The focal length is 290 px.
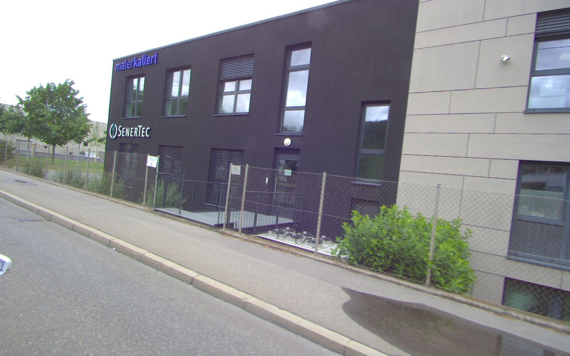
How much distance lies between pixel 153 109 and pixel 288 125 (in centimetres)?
820

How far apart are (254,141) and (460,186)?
23.8 feet

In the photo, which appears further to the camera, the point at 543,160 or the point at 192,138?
the point at 192,138

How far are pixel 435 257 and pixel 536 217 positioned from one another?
13.5ft

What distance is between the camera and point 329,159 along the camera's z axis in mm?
9814

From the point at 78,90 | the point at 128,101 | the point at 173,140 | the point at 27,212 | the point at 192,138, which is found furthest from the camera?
the point at 78,90

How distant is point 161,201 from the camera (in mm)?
10816

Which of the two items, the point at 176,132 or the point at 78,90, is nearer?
the point at 176,132

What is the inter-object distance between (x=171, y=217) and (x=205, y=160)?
5.58 m

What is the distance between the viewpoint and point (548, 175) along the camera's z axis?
6.94 meters

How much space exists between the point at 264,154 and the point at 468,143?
6.74 meters

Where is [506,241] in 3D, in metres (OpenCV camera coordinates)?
(5.35, 1.30, 7.13)

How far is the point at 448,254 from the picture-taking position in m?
4.82

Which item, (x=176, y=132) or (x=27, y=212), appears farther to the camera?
(x=176, y=132)

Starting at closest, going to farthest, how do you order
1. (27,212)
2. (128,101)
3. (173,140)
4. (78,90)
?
(27,212) → (173,140) → (128,101) → (78,90)

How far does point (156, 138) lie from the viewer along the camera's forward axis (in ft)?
50.6

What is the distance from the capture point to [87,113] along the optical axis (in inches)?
1292

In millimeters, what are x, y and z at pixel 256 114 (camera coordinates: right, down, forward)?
(-1192, -2739, 11702)

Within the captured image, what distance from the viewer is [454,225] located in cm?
638

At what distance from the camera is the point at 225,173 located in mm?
15185

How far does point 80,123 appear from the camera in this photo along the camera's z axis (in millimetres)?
29616

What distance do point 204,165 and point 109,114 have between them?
944 cm

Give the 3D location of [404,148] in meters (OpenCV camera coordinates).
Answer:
(3.43, -1.06, 8.49)
